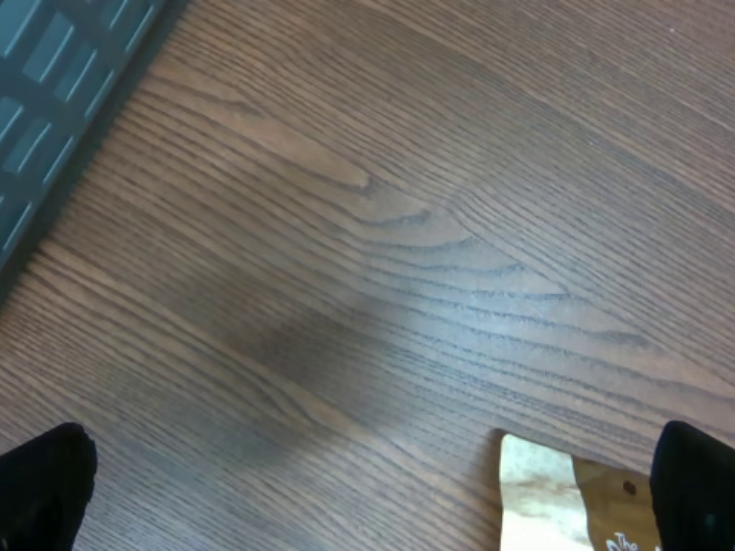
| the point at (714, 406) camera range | 12in. |
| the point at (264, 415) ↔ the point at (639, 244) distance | 9in. |
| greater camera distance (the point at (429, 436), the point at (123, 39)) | The point at (429, 436). |
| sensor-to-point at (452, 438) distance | 11in. |
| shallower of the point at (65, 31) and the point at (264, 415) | The point at (65, 31). |
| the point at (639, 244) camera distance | 12in. |
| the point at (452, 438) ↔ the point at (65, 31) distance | 11in. |
